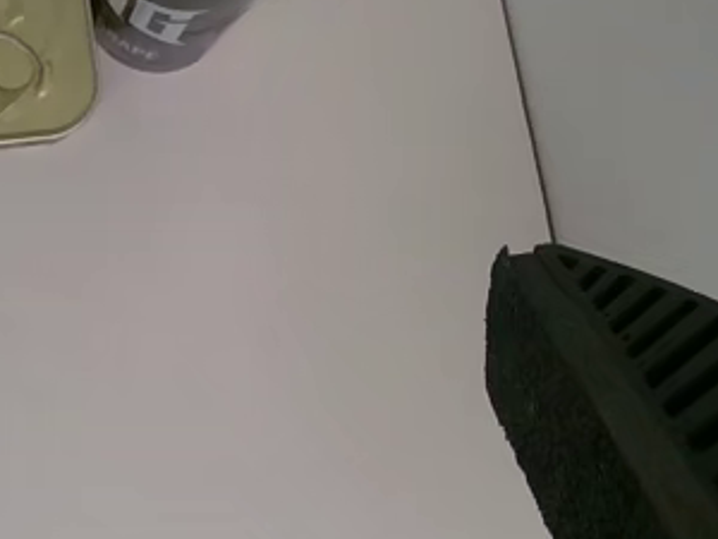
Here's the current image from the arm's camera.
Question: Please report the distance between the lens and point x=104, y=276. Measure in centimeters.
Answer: Around 35.1 centimeters.

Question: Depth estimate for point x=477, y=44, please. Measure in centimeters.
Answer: Around 40.1 centimeters.

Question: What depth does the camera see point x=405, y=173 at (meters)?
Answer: It's about 0.391 meters away.

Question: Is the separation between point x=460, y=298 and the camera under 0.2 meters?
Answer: nope

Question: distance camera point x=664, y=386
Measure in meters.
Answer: 0.090 meters, roughly.

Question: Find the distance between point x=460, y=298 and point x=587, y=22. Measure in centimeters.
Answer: Best guess: 12.0 centimeters.

